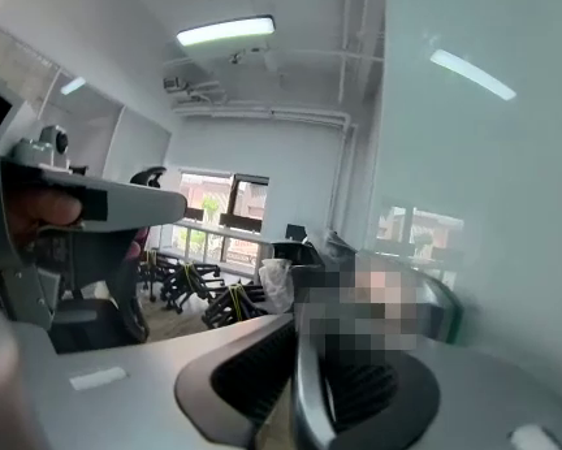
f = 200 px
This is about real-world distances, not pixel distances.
The estimated distance from pixel (277, 251) to pixel (334, 42) is 2.74 metres.
Along the camera's viewing axis, pixel (342, 100) is 2.78 metres out.
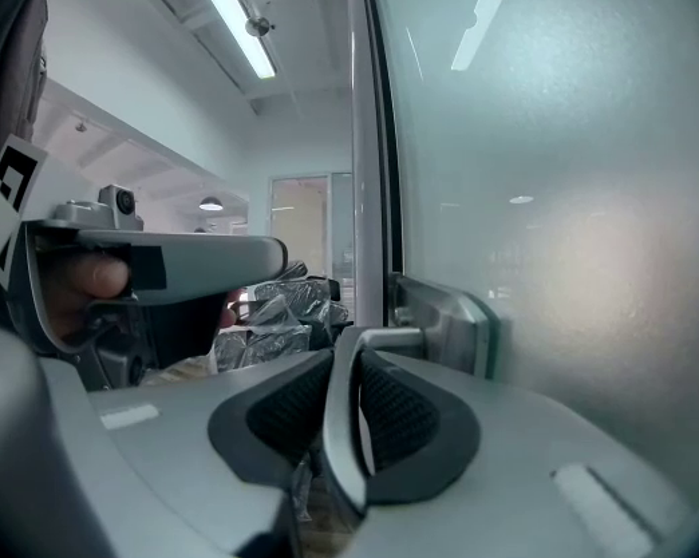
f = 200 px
The estimated distance from pixel (305, 272) to pixel (214, 101) is 2.62 metres.
Along the camera's viewing axis, pixel (214, 101) is 1.74 metres out.
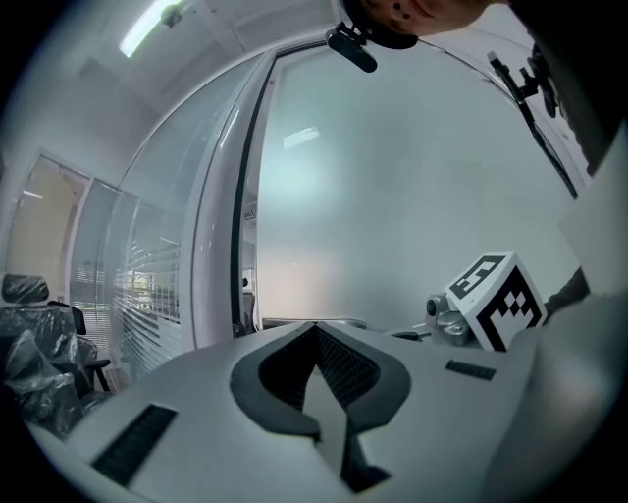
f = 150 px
The estimated distance from pixel (251, 301) to pixel (217, 332) is 1.83 metres.
Along the camera's viewing axis, pixel (217, 332) is 0.16 metres out.
